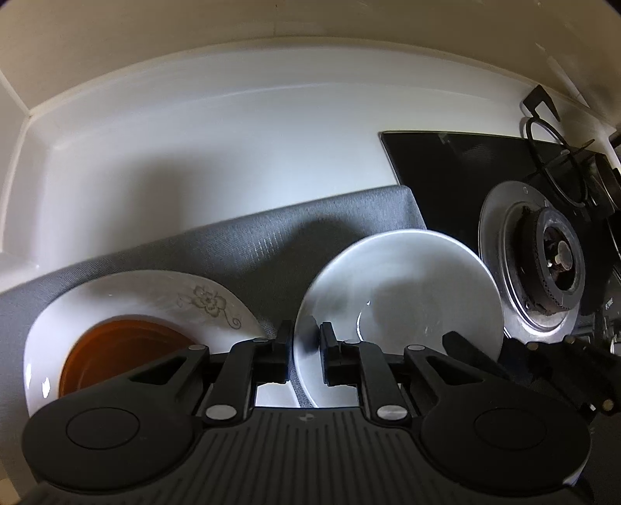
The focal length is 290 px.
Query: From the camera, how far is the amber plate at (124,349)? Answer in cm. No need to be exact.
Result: About 16 centimetres
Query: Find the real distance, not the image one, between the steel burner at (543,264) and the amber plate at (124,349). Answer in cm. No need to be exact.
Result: About 35 centimetres
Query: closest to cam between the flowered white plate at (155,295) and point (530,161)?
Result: The flowered white plate at (155,295)
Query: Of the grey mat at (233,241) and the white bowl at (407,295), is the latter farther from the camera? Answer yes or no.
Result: No
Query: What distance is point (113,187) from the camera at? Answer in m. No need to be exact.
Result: About 0.20 metres
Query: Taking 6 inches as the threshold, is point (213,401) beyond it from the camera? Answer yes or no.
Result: No
